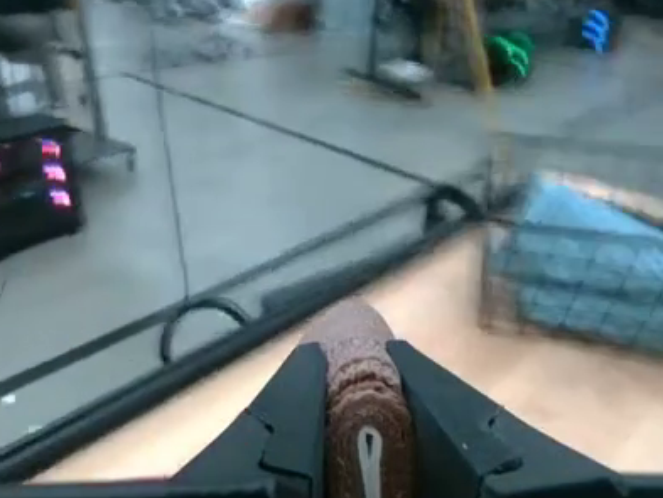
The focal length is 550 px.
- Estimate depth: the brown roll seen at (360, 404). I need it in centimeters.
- About 8.0 centimeters.
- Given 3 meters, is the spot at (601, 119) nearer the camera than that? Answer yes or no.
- No.
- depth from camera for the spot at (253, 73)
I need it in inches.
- About 184.9 inches.
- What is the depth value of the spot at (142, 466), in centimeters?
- About 34.8 centimeters.
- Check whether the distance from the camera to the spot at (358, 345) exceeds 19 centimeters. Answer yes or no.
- No.
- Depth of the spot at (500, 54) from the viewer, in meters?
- About 4.363 meters.
